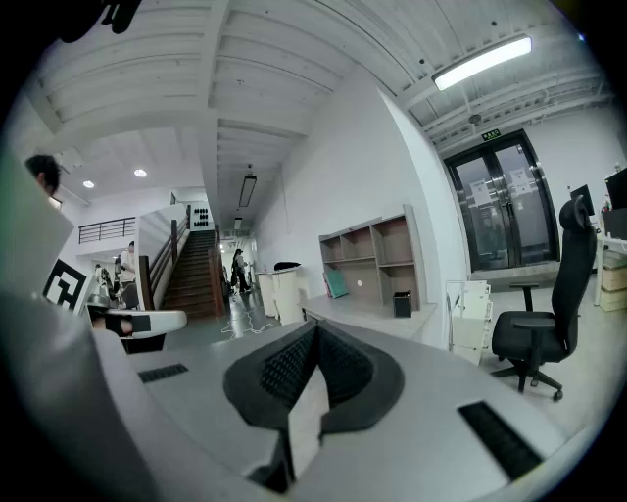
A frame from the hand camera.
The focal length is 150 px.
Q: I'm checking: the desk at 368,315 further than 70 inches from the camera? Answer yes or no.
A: no
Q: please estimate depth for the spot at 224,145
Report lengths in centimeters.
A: roughly 170 centimeters
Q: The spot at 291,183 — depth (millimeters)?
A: roughly 2153 millimeters
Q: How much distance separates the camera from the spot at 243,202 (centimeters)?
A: roughly 285 centimeters
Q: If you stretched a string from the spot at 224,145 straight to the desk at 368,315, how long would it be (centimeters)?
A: roughly 269 centimeters
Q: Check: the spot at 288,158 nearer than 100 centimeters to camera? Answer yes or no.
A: no
